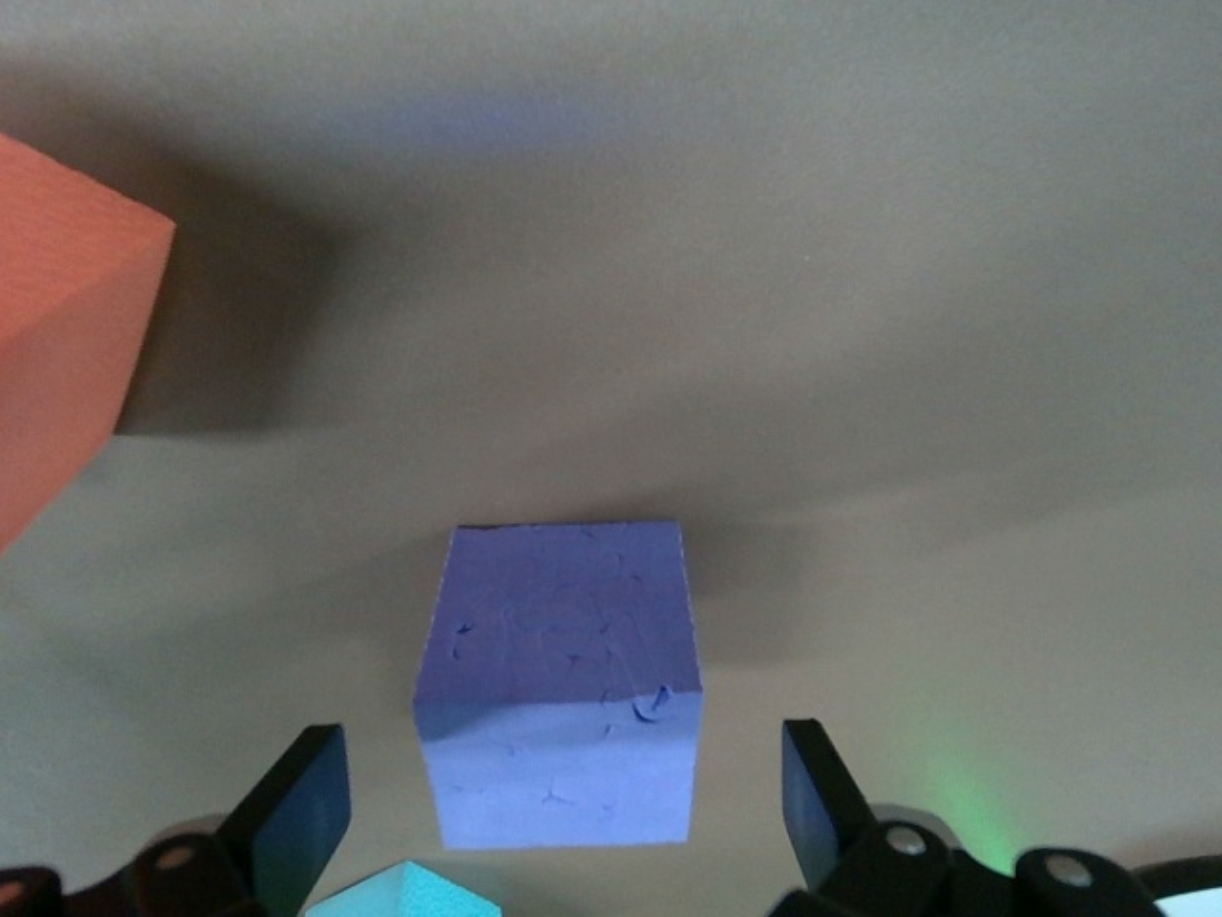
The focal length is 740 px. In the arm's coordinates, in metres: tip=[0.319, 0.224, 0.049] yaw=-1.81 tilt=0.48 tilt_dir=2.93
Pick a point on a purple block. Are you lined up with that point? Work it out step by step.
Purple block: at (558, 686)
Going straight down, the gripper lands at: (567, 730)
Gap right in the image ≈ -0.001 m
Gap up in the image ≈ 0.015 m
Image right, in the arm's axes = (cos(yaw), sin(yaw)) = (cos(-1.81), sin(-1.81)) = (-0.237, -0.972)
Image up, in the arm's axes = (-sin(yaw), cos(yaw)) = (0.972, -0.237)
Move = gap right × image right + gap up × image up = -0.001 × (-0.237, -0.972) + 0.015 × (0.972, -0.237) = (0.015, -0.003) m
Target = tip + move = (0.319, 0.224) + (0.015, -0.003) = (0.334, 0.221) m
Length of the move = √(0.015² + (-0.003)²) = 0.015 m
Lined up (within 0.02 m)? 0.015 < 0.02, so yes
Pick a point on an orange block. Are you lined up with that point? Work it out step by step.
Orange block: at (83, 249)
Going straight down, the gripper lands at: (567, 730)
Gap right in the image ≈ -0.086 m
Gap up in the image ≈ 0.098 m
Image right, in the arm's axes = (cos(yaw), sin(yaw)) = (cos(-1.81), sin(-1.81)) = (-0.237, -0.972)
Image up, in the arm's axes = (-sin(yaw), cos(yaw)) = (0.972, -0.237)
Move = gap right × image right + gap up × image up = -0.086 × (-0.237, -0.972) + 0.098 × (0.972, -0.237) = (0.116, 0.060) m
Target = tip + move = (0.319, 0.224) + (0.116, 0.060) = (0.435, 0.284) m
Length of the move = √(0.116² + 0.060²) = 0.131 m
Lined up (within 0.02 m)? 0.131 ≥ 0.02, so no
